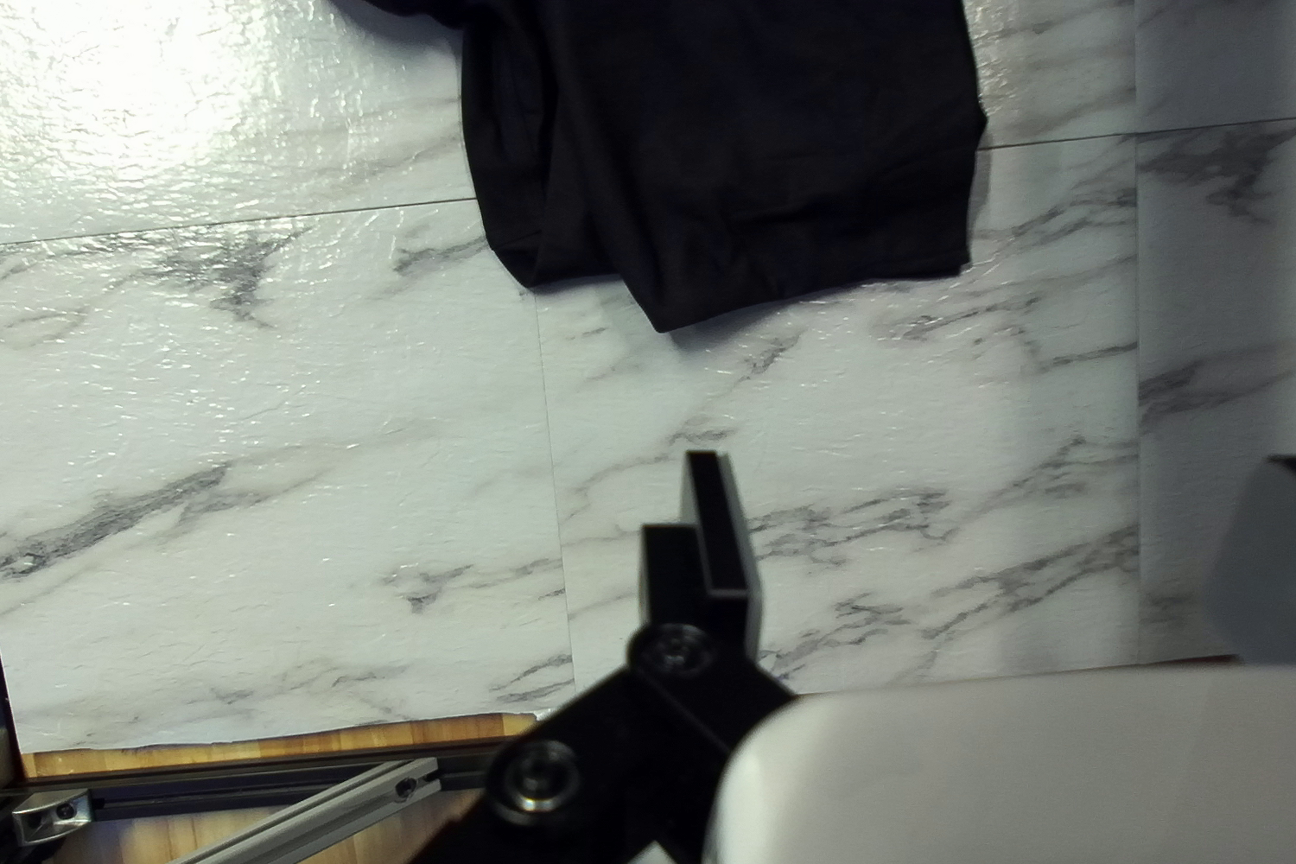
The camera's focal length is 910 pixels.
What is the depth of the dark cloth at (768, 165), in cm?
44.7
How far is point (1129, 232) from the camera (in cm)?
45.9
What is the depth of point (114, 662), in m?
0.490
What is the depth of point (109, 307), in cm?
46.1
